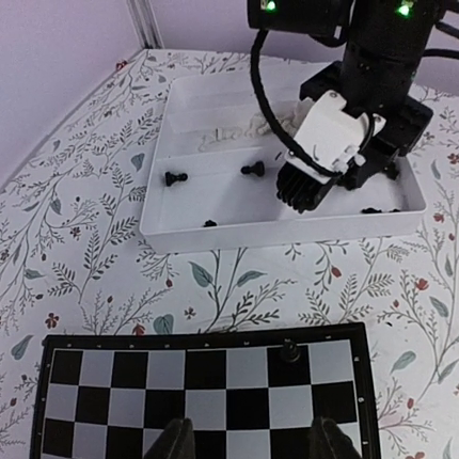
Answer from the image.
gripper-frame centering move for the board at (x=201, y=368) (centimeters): 4 to the left, 11 down
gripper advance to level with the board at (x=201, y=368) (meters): 0.14
